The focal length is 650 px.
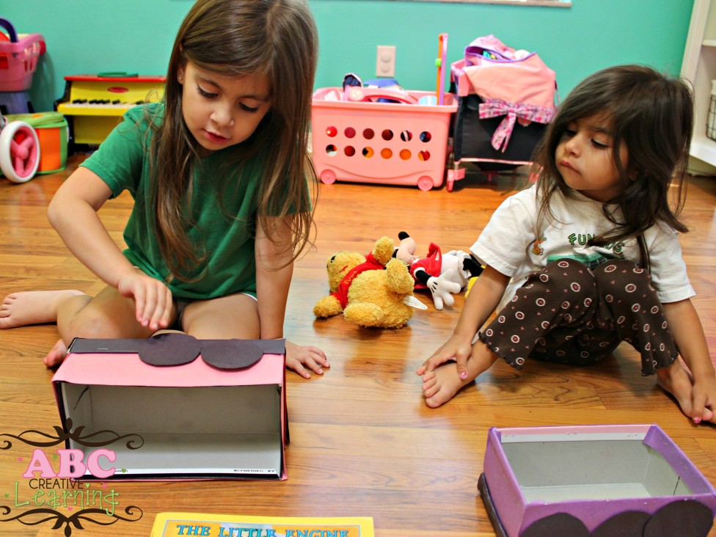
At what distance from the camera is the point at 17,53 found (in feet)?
7.49

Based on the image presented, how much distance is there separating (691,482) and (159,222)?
0.77m

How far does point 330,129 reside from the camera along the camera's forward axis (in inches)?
86.5

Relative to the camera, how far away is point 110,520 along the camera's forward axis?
2.42ft

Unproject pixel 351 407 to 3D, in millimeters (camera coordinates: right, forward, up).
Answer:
(-10, 969, -207)

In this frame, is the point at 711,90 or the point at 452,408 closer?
the point at 452,408

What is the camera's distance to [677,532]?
69 centimetres

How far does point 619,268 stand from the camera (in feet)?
3.22

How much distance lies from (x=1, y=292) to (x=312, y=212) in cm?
68

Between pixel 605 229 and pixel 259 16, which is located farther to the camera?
pixel 605 229

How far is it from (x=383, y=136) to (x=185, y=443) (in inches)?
61.1

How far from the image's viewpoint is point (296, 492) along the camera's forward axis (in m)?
0.79

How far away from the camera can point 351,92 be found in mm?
2196

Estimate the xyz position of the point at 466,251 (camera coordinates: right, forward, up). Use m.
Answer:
(0.27, 1.61, 0.04)

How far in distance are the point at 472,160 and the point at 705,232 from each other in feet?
2.42

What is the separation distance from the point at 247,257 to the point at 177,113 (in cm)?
26

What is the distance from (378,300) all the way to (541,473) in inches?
19.0

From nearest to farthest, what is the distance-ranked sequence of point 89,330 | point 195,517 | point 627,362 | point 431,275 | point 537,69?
point 195,517
point 89,330
point 627,362
point 431,275
point 537,69

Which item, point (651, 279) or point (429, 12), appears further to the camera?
point (429, 12)

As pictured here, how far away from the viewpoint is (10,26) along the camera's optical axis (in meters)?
2.28

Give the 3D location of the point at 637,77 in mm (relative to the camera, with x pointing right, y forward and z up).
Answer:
(409, 947, 280)

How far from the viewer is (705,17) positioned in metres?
2.27

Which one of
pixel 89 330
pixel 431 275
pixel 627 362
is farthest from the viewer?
pixel 431 275
